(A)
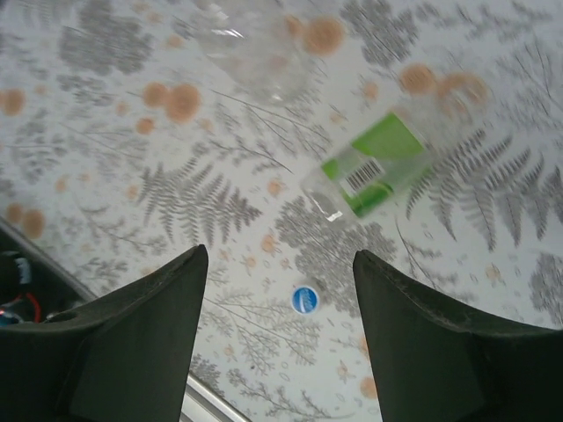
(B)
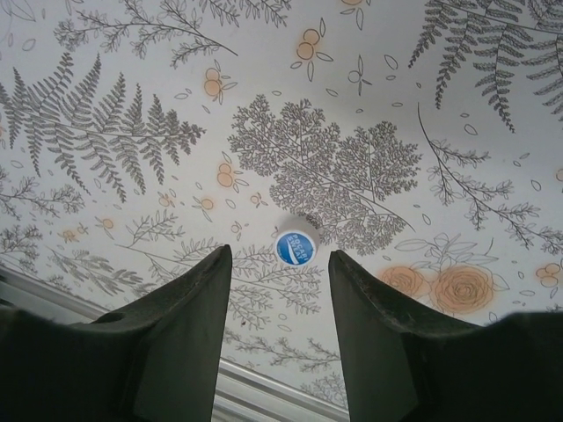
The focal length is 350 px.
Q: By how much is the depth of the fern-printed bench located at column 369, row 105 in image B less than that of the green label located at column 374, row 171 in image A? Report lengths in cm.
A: 6.9
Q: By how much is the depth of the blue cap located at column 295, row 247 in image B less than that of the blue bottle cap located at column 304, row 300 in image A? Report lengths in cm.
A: 9.3
